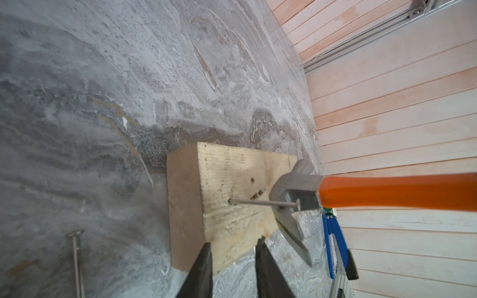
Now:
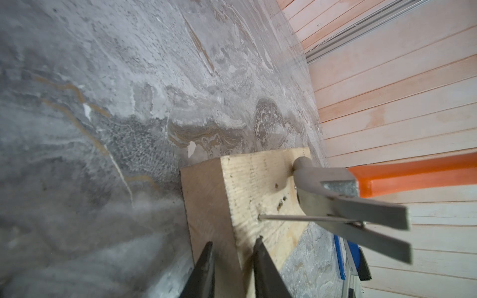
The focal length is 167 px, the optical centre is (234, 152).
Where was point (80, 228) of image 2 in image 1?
[120, 204]
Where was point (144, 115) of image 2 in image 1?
[162, 124]
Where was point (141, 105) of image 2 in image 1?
[160, 117]
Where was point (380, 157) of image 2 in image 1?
[372, 164]
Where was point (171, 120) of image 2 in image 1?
[182, 128]
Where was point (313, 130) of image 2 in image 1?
[308, 137]
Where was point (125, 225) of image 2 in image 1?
[148, 205]
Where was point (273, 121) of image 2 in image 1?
[268, 129]
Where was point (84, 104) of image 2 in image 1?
[123, 117]
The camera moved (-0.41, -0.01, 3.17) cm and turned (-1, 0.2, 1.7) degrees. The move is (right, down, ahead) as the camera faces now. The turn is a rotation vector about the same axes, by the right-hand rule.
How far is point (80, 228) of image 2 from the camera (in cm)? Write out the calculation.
Same point in image 1: (120, 204)
Lens distortion: small, but non-square pixels can throw off triangulation
Depth by eye ≈ 7.0 cm
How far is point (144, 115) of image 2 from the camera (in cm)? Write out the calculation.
Same point in image 1: (162, 124)
Lens distortion: small
Corrected for the turn = (162, 124) rotated by (1, -0.2, -1.7) degrees = (160, 123)
Parallax in x = 160 − 144 = 16 px
Pixels from centre = 160 − 234 = -74 px
Depth = (focal length × move right − pixels from centre × move ahead) ÷ parallax = (167 × (-0.41) − (-74) × 3.17) ÷ 16 = (-68.47 − (-234.58)) ÷ 16 = 166.11 ÷ 16 = 10.4 cm
